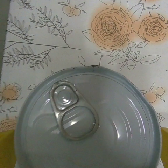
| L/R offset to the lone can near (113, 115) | right 1.3 centimeters |
